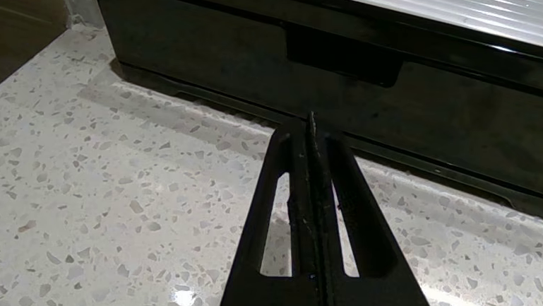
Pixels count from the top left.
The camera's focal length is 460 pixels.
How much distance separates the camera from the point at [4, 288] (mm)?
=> Around 156 mm.
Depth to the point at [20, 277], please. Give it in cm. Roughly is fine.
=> The point at [20, 277] sits about 16 cm away.
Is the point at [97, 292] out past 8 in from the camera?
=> Nope.
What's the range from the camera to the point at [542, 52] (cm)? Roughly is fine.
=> Depth: 14 cm.
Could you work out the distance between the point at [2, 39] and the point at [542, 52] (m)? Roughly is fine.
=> Roughly 0.31 m.
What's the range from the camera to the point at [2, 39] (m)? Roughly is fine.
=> Maybe 0.30 m.
